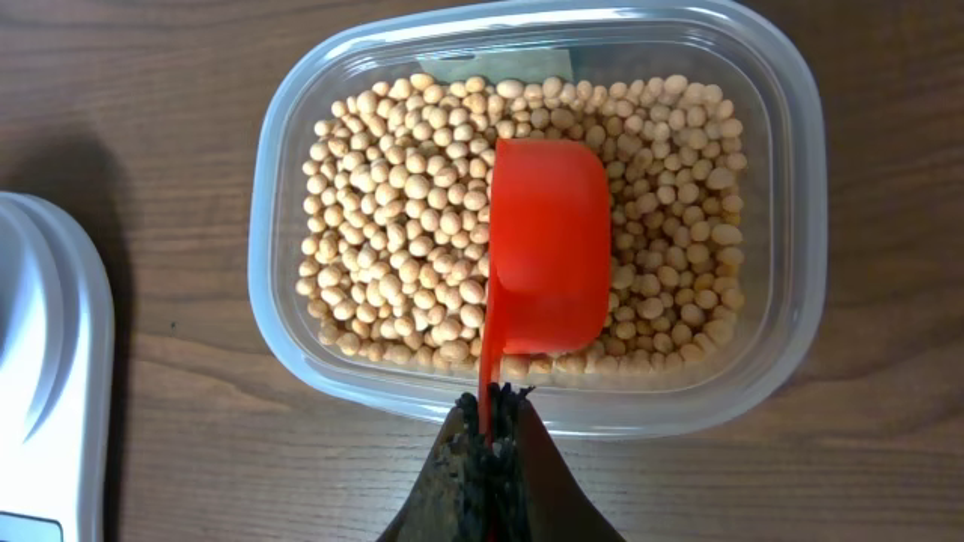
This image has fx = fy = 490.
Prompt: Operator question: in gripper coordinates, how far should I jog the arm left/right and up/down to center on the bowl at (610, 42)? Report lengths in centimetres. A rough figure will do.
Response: 4 centimetres to the right / 7 centimetres up.

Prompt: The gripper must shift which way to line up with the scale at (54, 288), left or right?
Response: Left.

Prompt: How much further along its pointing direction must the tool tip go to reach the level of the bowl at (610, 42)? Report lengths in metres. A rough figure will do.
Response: Approximately 0.09 metres.

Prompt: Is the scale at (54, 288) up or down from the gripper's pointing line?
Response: Down.

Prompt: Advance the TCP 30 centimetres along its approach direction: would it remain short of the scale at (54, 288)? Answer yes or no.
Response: No.

